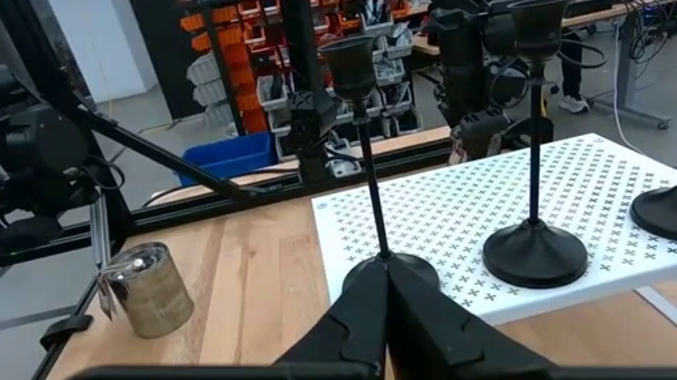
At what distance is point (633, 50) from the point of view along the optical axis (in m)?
2.594

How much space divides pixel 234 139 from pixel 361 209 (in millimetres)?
2215

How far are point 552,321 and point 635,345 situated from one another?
0.070 metres

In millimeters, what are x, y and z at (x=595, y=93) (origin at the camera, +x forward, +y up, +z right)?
(3161, 723, 1923)

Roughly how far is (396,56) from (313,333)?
2.360 metres

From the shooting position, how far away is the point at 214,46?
2509 millimetres

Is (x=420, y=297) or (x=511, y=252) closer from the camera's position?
(x=420, y=297)

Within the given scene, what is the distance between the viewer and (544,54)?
236 mm

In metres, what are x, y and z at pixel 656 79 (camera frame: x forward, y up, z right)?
(3.295, 0.868, 2.490)

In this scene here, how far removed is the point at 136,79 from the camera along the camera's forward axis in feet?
16.447

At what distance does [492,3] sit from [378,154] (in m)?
0.369

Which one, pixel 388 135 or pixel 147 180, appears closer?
pixel 388 135

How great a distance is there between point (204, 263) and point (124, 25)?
507.6cm

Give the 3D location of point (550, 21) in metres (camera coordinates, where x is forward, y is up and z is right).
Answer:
(0.231, 0.091, 0.115)

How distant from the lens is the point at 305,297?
20.50 inches

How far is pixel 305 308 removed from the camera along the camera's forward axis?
503 mm

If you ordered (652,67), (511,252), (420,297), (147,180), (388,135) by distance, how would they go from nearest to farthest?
1. (420,297)
2. (511,252)
3. (388,135)
4. (147,180)
5. (652,67)

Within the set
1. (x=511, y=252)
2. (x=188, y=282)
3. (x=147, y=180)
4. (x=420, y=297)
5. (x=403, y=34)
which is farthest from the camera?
(x=147, y=180)

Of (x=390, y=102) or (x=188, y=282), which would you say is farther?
(x=390, y=102)

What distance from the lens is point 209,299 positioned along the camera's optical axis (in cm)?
55.6

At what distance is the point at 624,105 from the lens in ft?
9.099

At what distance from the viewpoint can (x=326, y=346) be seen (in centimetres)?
6.2

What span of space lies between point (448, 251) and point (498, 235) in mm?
38
